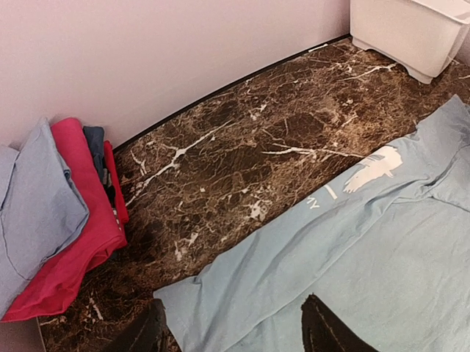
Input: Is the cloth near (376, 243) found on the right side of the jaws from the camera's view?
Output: yep
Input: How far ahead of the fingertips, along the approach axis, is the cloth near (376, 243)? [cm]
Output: Estimated 14.7 centimeters.
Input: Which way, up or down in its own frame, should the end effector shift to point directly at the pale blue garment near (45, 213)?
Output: It's down in the gripper's frame.
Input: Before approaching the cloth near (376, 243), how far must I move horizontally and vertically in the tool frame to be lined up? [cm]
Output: Move 17.7 centimeters to the right and 9.5 centimeters down.
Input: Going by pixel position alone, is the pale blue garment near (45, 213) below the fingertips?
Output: Nope.
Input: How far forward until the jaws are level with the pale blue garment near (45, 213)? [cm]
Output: Still 11.9 centimeters.
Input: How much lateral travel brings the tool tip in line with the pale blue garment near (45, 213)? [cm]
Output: Roughly 19.8 centimeters to the left.
